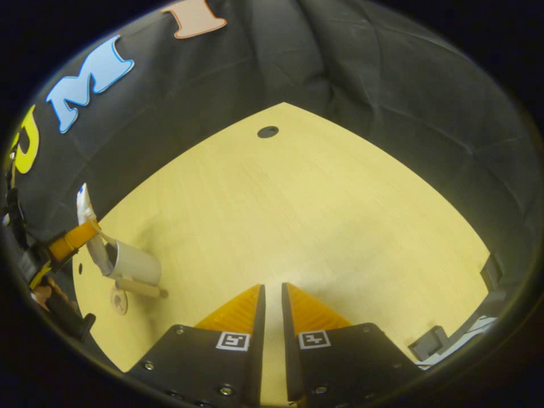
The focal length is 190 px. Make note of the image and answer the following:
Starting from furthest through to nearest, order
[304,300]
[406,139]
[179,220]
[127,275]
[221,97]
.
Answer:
[221,97], [406,139], [179,220], [127,275], [304,300]

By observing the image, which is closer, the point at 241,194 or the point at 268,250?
the point at 268,250

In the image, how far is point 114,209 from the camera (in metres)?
0.463

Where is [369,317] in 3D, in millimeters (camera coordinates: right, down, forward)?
(117, 146, 157)

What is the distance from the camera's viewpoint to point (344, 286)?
0.629 feet

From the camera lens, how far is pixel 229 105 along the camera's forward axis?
508 mm

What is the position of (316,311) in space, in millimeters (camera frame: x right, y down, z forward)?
(28, 74, 95)

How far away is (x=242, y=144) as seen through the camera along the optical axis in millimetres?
440

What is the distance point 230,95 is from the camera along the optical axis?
48.2cm

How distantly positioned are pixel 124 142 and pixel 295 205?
1.709 feet

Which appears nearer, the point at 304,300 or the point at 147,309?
the point at 304,300

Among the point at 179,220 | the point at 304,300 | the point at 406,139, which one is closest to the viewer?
the point at 304,300

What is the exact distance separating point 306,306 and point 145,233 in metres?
0.385

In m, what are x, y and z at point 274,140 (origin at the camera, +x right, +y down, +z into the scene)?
(0.007, -0.167, 0.412)

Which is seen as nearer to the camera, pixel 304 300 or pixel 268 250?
pixel 304 300

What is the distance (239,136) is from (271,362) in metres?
0.544

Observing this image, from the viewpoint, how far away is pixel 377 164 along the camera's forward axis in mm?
293

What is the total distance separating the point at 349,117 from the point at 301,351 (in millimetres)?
725

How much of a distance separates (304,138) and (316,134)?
0.032m

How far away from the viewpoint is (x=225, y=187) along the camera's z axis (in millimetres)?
354

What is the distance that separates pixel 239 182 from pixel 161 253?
21.7cm

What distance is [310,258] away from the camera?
0.741 ft

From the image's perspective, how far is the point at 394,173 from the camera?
273mm
